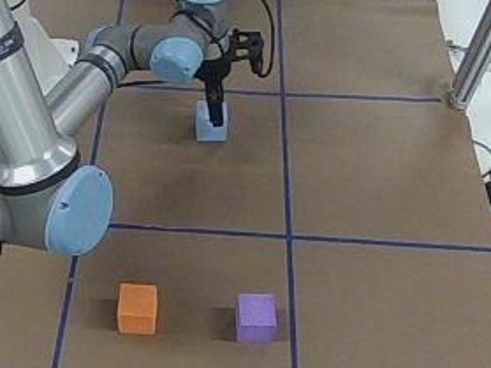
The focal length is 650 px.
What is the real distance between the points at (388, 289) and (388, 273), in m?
0.035
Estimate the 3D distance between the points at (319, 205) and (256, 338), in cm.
33.3
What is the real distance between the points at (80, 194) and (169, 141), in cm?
61.9
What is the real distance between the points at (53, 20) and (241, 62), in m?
0.654
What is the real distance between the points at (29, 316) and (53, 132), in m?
0.452
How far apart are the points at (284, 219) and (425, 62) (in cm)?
59.6
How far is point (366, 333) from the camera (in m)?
1.120
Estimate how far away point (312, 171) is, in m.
1.333
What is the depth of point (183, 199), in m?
1.286
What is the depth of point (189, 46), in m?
1.036
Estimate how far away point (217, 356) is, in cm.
109.4
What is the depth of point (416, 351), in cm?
110.0
